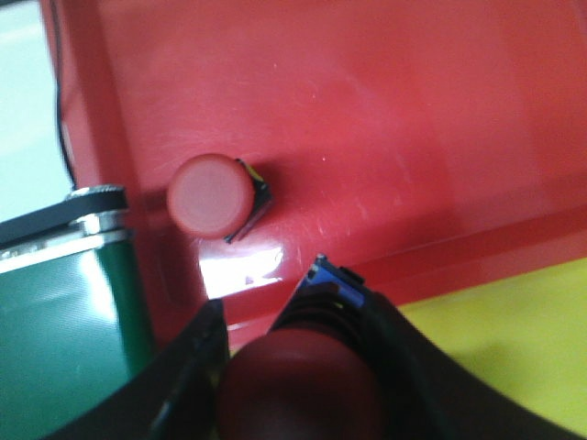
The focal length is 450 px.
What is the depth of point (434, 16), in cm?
27.6
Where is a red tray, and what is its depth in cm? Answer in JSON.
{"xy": [413, 130], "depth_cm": 27.0}
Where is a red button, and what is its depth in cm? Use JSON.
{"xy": [211, 192], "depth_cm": 19.9}
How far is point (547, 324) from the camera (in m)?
0.26
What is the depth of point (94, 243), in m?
0.21
